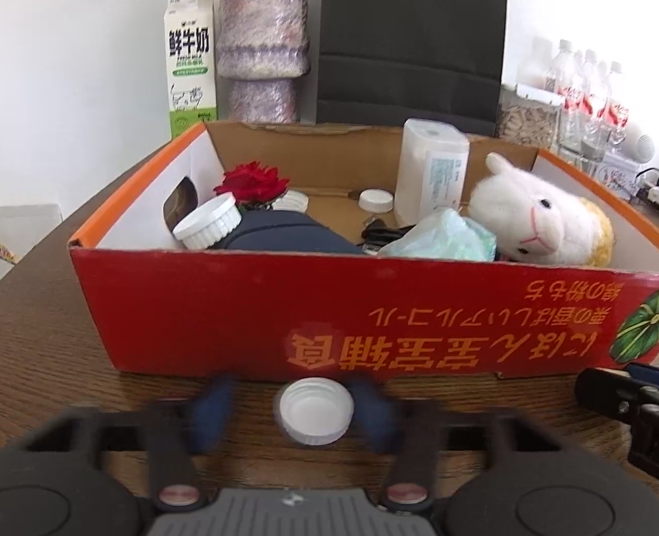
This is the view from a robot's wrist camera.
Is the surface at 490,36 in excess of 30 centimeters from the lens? Yes.
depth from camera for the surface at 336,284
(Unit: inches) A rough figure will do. About 5 inches.
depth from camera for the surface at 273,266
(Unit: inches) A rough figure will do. About 5 inches.
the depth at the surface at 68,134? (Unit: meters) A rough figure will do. About 0.63 meters.
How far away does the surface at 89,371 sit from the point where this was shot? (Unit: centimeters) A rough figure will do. About 17 centimeters.
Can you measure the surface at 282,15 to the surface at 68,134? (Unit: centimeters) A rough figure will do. About 51 centimeters.
